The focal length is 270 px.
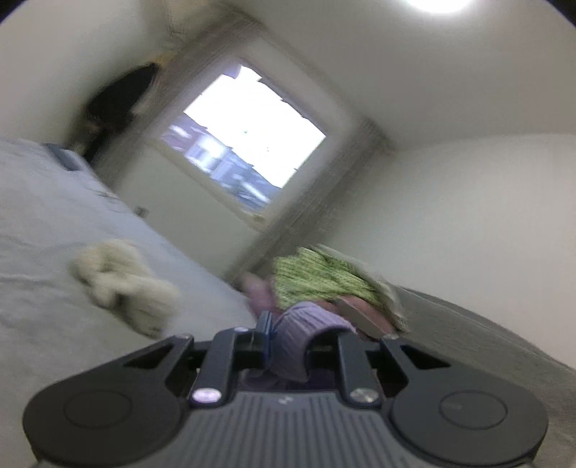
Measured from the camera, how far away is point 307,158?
2.779 meters

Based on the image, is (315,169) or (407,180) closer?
(407,180)

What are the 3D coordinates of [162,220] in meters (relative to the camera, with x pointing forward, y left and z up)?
(2.362, 1.147, 0.323)

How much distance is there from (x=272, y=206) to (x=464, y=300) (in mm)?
2007

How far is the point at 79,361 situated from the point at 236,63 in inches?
117.64

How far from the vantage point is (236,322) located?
42.37 inches

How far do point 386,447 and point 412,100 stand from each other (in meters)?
2.600

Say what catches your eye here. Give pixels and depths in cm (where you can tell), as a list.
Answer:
- toy (126,284): 49.4 cm
- green blanket (317,277): 128.3 cm
- bed (47,223)
- window (245,137)

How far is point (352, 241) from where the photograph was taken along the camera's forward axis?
7.791 ft

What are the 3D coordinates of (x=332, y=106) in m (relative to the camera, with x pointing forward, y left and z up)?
(2.581, -0.517, 1.600)

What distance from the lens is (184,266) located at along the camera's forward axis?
1.246 metres

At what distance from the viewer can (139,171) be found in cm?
221.6

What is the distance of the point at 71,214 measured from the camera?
67.5 centimetres

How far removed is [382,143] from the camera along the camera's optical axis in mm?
2703

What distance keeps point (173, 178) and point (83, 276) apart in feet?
6.919

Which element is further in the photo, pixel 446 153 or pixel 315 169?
pixel 315 169

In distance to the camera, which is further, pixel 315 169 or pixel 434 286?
pixel 315 169

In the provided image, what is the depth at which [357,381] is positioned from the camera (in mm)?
66
